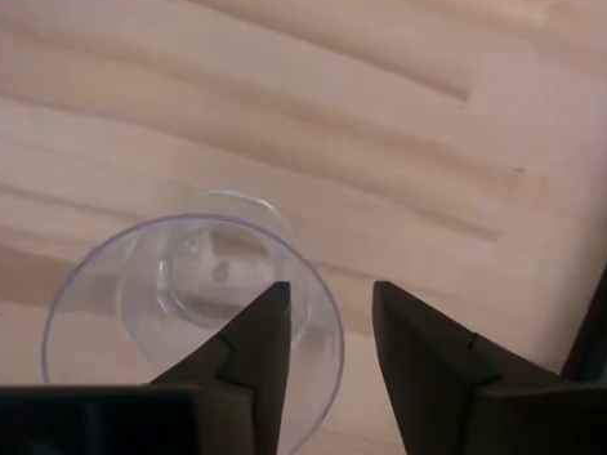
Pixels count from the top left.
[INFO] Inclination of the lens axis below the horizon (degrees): 78 deg
